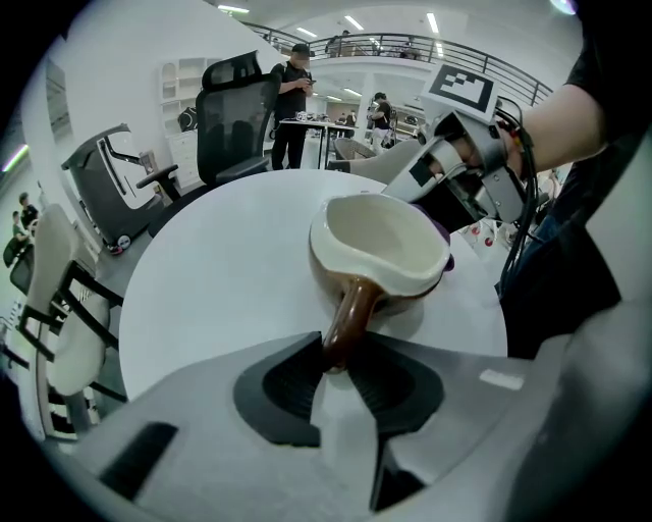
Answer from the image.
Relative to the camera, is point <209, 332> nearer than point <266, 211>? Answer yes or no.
yes
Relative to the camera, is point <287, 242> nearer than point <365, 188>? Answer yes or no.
yes
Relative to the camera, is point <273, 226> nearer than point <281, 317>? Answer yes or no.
no
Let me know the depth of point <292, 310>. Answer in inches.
approximately 5.0 inches
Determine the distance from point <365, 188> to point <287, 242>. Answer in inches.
approximately 8.7 inches
